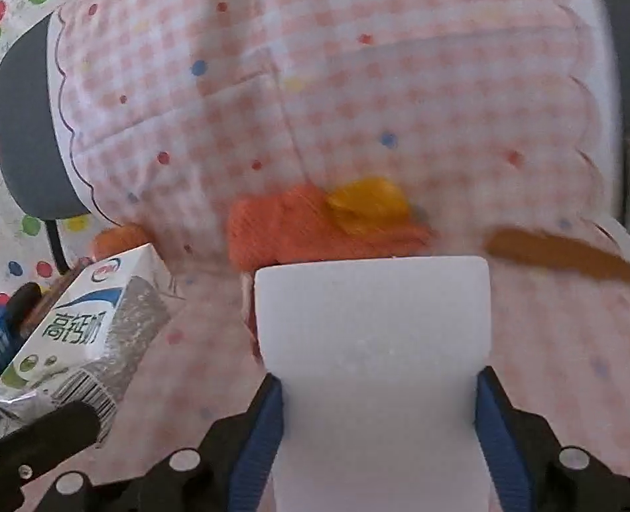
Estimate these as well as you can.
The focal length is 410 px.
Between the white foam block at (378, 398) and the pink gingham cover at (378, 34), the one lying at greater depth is the pink gingham cover.
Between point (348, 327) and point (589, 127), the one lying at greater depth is point (589, 127).
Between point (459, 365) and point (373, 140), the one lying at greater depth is point (373, 140).
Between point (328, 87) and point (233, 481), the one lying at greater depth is point (328, 87).
